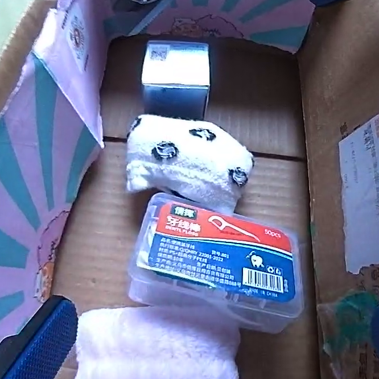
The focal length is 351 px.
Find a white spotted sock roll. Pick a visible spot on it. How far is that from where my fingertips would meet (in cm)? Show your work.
Where the fingertips would meet: pixel (225, 293), depth ≈ 13.1 cm
White spotted sock roll: pixel (186, 163), depth ≈ 17.2 cm
Forward = object depth - fingertip depth = 17.2 - 13.1 = 4.1 cm
Right of the fingertips ≈ -1.9 cm
Down from the fingertips ≈ -5.4 cm
Straight-line distance = sqrt(forward^2 + right^2 + down^2) = sqrt(4.1^2 + (-1.9)^2 + (-5.4)^2) = 7.0 cm
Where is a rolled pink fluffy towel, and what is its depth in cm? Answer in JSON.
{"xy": [157, 371], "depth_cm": 13.7}
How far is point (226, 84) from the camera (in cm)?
22.4
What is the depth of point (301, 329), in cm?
18.3
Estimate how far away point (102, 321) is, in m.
0.146
